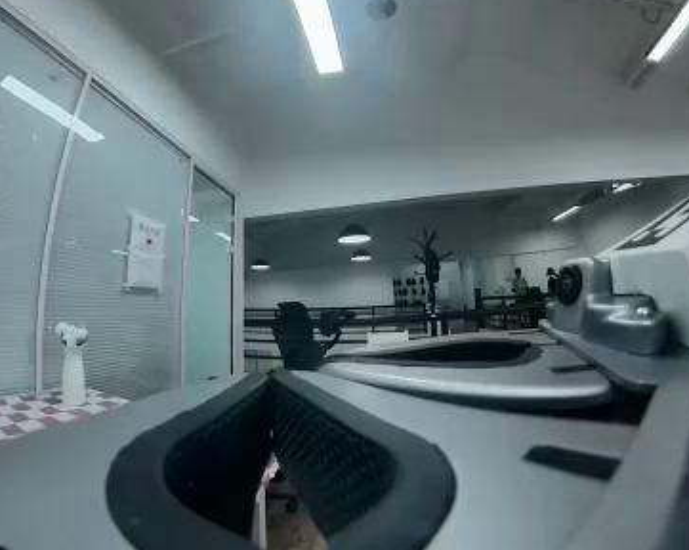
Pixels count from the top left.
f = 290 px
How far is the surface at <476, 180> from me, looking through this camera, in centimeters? Roughly 258.5 centimeters.
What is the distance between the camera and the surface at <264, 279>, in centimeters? It's 432.5 centimeters away.
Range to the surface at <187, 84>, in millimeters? Looks like 1791 millimeters.
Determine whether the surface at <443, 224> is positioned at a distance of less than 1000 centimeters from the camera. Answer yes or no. Yes.
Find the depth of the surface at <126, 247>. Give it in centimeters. Somewhere near 130.1 centimeters.
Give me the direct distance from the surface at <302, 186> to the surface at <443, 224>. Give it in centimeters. It comes to 268.7 centimeters.
